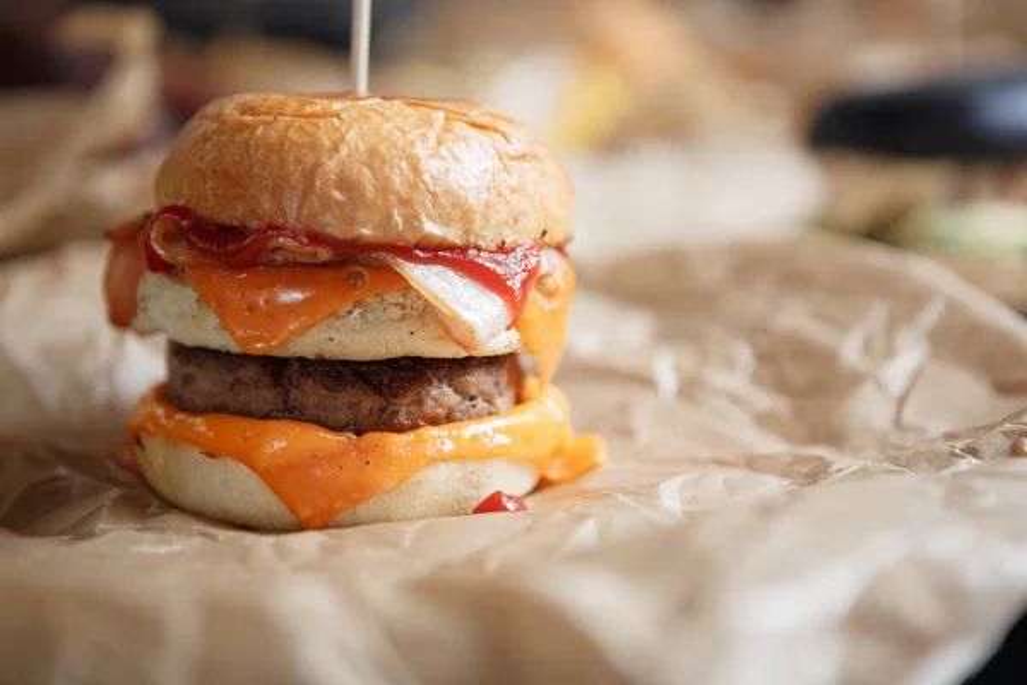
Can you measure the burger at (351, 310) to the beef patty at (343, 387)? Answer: Approx. 2.2 centimetres
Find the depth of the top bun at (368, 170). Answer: Approx. 37.7 centimetres
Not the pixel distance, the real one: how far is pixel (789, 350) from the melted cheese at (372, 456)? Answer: Approx. 18.1 centimetres
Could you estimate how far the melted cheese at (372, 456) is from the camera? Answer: Approx. 38.6 centimetres
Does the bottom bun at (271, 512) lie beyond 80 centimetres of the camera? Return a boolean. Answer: False
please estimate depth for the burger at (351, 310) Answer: Approx. 38.1 centimetres
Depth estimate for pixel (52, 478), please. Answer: Approx. 43.1 centimetres
